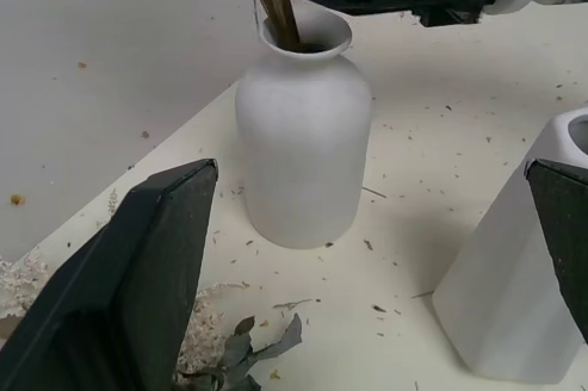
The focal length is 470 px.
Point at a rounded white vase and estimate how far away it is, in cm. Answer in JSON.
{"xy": [303, 103], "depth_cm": 22.6}
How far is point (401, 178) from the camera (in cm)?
34.0
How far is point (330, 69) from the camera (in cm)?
22.6
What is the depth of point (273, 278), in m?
0.28
